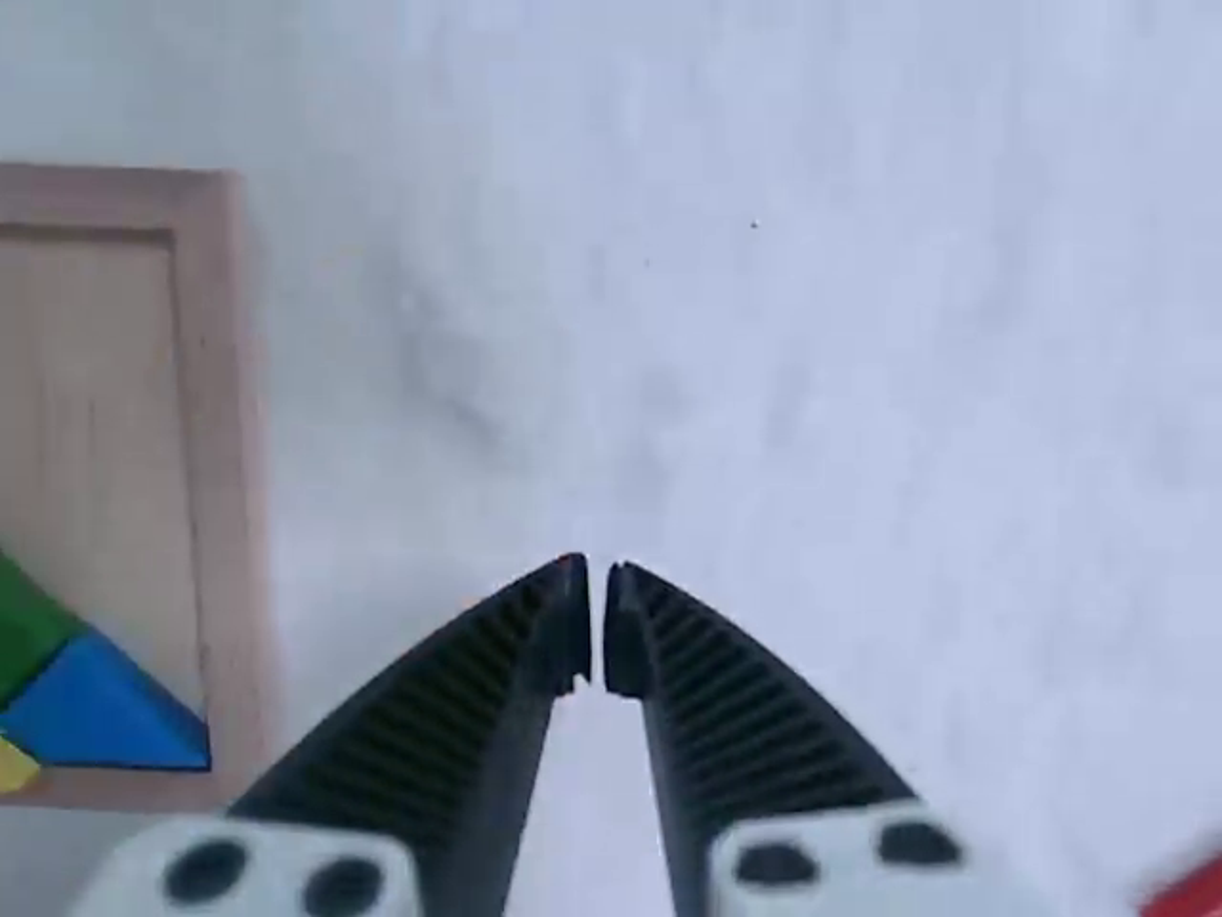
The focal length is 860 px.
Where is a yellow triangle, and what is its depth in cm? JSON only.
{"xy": [20, 768], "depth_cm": 16.3}
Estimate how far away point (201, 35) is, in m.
0.144
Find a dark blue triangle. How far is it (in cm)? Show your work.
Location: (90, 711)
Edges: (82, 765), (155, 680)
Size in the image = √((155 - 82)² + (765 - 680)²) = 112 px
Real size ≈ 2.1 cm
Depth = focal length × real size / size in the image = 860 × 2.1 / 112 = 16.1 cm
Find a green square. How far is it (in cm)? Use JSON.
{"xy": [35, 625], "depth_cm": 15.9}
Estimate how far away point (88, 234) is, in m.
0.150
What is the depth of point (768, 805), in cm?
8.3
